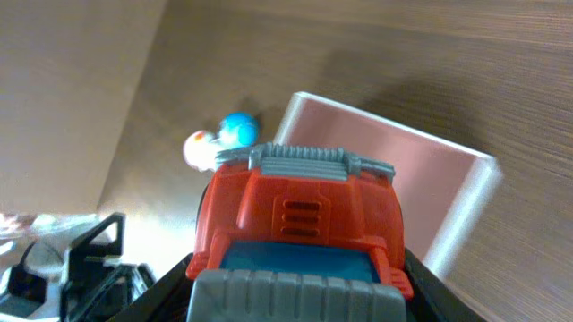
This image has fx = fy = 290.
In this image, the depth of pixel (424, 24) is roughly 33.8 centimeters.
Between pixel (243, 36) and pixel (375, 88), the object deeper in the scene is pixel (243, 36).
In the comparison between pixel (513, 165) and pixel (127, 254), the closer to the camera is pixel (513, 165).
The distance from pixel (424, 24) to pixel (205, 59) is 45.3 centimeters.
